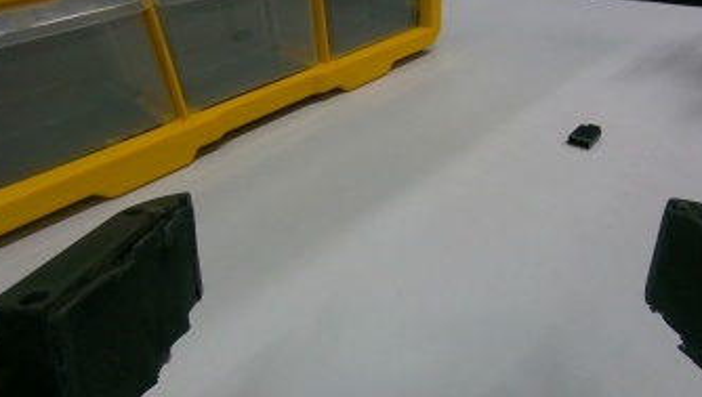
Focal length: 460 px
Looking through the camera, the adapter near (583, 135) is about 27.4 centimetres away.
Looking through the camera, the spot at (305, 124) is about 33.2 centimetres away.
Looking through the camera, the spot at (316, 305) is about 19.2 centimetres away.
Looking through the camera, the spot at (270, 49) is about 32.4 centimetres away.
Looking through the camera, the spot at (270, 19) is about 31.4 centimetres away.
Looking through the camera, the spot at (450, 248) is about 21.2 centimetres away.
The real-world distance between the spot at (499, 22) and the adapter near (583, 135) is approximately 28.4 centimetres.
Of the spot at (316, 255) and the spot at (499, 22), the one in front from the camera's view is the spot at (316, 255).
